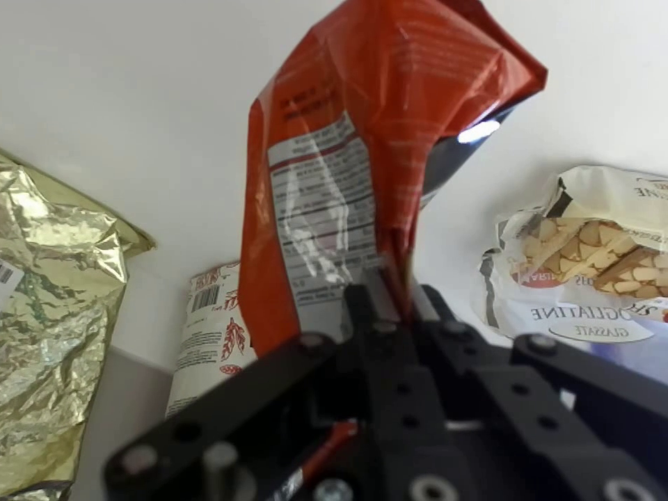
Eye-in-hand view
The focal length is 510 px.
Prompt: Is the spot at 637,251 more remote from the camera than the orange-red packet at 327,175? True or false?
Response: true

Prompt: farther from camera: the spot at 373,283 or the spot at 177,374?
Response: spot at 177,374

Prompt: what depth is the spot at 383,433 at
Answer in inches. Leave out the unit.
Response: 3.4

